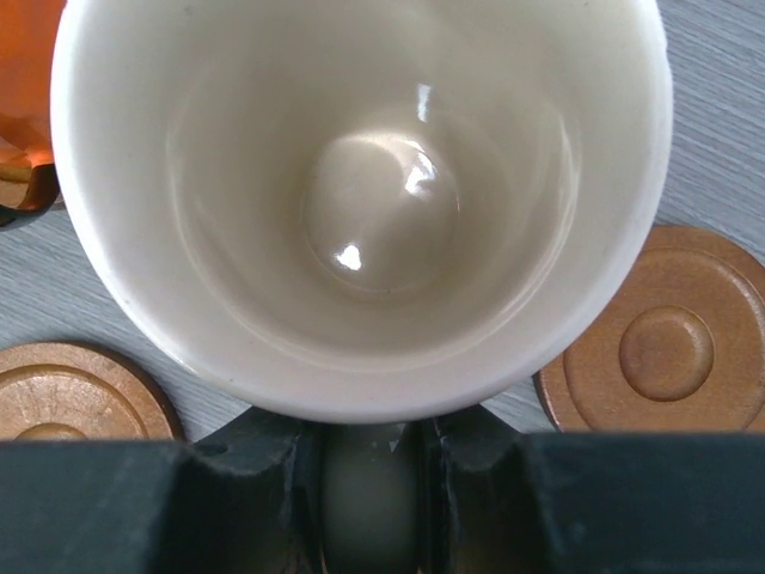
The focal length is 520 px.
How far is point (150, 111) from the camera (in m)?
0.09
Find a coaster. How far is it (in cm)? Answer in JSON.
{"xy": [46, 391], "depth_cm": 21.3}
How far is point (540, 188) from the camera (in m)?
0.10
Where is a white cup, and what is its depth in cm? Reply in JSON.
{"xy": [362, 172], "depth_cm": 15.3}
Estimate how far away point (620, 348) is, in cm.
21.8
